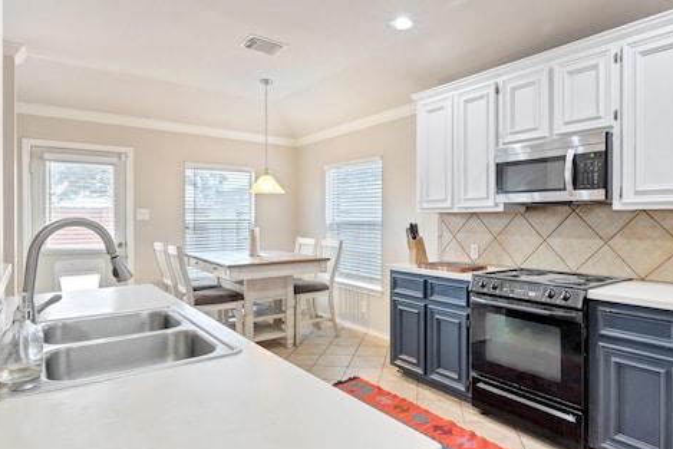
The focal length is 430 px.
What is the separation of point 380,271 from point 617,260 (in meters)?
2.46

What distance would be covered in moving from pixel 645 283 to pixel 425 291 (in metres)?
1.42

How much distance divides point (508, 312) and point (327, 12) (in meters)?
2.32

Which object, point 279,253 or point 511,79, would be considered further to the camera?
point 279,253

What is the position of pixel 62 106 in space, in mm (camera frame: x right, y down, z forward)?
(-2731, -1194, 4642)

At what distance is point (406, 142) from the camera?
4.20 m

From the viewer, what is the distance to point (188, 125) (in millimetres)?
5348

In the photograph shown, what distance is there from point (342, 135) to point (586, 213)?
3096mm

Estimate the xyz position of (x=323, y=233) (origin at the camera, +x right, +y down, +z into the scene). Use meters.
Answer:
(-0.15, 0.11, 5.63)

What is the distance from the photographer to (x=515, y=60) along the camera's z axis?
299 centimetres

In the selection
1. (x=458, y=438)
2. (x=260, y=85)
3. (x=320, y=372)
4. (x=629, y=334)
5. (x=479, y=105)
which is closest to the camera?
(x=629, y=334)

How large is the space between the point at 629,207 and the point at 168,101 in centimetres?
452

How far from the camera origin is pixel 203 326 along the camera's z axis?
5.24 ft

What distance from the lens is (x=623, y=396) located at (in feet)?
6.67

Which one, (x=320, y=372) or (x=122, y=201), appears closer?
(x=320, y=372)

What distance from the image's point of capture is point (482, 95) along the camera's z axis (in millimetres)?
3009

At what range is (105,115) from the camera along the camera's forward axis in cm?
487

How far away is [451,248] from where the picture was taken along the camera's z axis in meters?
3.73

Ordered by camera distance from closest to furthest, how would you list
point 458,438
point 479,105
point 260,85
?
point 458,438 → point 479,105 → point 260,85

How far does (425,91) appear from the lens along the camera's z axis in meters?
3.58

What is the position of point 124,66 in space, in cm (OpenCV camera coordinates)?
(-194, -147, 419)

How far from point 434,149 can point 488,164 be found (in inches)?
21.7

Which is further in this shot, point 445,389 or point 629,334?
point 445,389
